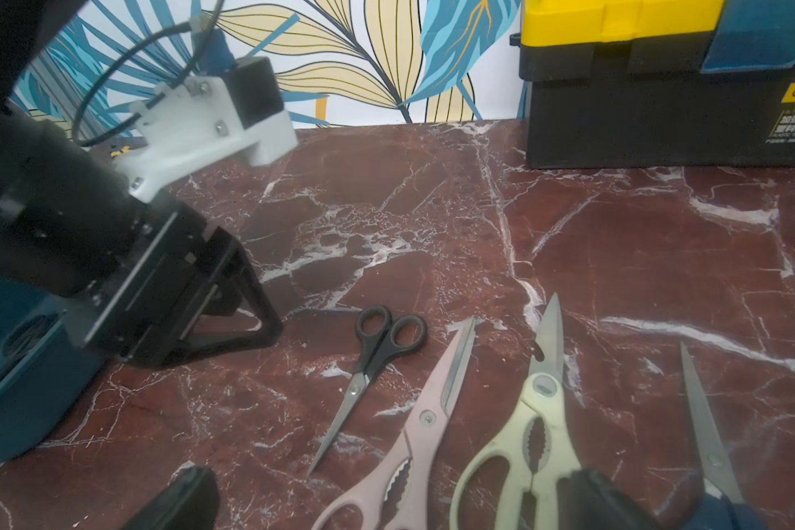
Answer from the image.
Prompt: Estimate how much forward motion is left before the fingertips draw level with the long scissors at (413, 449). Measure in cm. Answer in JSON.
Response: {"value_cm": 10.9}

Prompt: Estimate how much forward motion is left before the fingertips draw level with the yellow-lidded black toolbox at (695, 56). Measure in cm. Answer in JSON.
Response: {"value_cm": 29.5}

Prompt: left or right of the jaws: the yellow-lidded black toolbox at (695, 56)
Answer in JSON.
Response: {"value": "right"}

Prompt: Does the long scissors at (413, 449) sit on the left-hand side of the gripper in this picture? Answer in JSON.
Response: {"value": false}

